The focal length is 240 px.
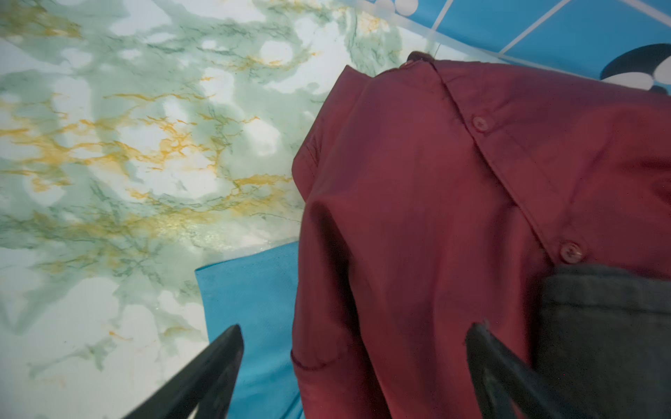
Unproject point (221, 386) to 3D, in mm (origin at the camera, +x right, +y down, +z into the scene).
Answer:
(-44, 58, 79)

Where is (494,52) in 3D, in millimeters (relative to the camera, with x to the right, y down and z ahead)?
(166, -166, 274)

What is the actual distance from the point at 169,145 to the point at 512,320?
0.863ft

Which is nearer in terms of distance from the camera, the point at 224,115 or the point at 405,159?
the point at 405,159

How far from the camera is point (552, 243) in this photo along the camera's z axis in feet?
0.451

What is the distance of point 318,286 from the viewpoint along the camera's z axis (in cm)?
9.8

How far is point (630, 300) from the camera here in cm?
10.1

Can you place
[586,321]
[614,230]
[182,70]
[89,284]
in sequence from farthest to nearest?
[182,70], [89,284], [614,230], [586,321]

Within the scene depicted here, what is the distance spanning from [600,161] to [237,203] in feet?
0.830

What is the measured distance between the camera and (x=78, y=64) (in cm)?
18.3

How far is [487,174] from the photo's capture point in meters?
0.148

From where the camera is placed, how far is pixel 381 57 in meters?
0.228

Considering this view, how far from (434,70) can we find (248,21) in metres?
0.171

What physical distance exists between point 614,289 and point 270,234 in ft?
0.676

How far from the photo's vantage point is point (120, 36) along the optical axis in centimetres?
19.0

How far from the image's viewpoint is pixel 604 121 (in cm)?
14.3

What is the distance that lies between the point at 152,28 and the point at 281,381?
11.33 inches

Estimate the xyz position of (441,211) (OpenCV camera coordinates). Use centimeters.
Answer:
(5.1, 0.4, 13.5)

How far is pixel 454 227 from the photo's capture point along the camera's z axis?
137 millimetres

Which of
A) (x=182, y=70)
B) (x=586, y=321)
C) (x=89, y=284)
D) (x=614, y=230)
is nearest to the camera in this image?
(x=586, y=321)

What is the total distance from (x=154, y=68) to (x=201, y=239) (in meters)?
0.138

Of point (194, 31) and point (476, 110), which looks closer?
point (476, 110)

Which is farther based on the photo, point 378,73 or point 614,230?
point 378,73
